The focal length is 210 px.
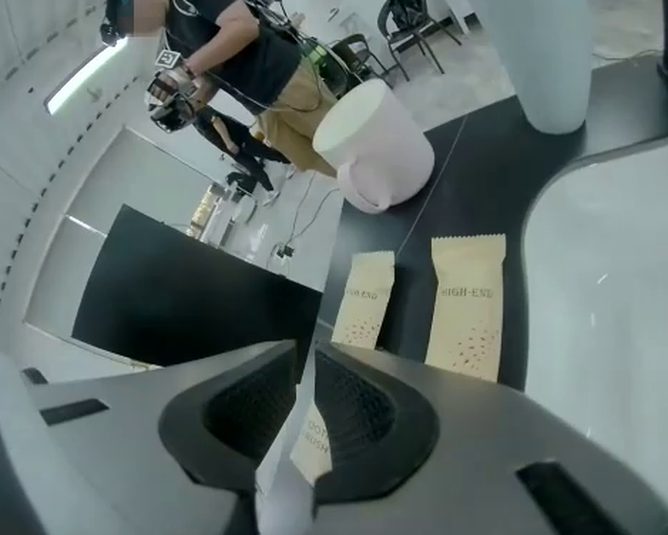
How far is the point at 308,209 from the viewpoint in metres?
1.934

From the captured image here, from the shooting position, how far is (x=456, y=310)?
135 millimetres

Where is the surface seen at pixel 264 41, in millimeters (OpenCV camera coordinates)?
(-228, -778, 478)

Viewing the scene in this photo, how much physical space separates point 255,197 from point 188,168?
4.366ft

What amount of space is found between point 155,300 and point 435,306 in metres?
0.590

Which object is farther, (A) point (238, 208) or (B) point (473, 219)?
(A) point (238, 208)

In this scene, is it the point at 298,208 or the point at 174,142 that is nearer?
the point at 298,208

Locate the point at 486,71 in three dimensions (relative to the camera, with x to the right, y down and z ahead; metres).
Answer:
(1.104, -1.279, 0.959)

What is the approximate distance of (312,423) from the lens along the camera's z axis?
192 millimetres

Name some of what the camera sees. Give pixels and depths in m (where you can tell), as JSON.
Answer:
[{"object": "white basin", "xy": [658, 282]}, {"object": "black sink counter", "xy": [484, 189], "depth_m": 0.154}]

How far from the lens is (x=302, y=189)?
7.058ft

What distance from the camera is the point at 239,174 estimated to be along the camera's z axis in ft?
10.683

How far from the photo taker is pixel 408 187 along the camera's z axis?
0.184 meters

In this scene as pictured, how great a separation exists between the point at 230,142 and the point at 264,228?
1081 mm

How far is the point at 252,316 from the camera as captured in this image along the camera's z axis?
0.638 meters

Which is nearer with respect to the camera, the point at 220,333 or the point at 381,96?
the point at 381,96

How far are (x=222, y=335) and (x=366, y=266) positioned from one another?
54.3cm

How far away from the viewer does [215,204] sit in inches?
130.53
